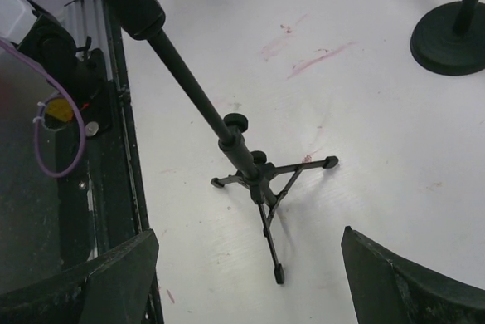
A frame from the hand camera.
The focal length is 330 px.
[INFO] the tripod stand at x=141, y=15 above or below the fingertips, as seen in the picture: above
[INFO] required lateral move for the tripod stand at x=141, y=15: left
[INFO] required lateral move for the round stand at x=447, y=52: right
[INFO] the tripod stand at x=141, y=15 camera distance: 0.15 m
